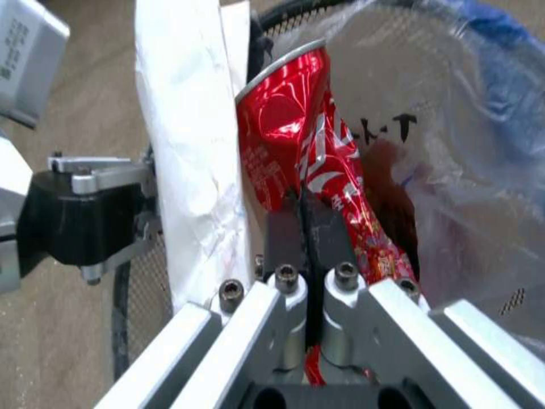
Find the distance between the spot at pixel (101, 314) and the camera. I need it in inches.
approx. 21.8 inches
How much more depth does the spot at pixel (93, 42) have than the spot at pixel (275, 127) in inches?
approx. 37.9 inches
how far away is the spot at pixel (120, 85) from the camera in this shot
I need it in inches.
approx. 36.2 inches
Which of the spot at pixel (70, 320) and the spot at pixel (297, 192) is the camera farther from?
the spot at pixel (70, 320)
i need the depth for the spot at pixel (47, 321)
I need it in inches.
approx. 22.3 inches
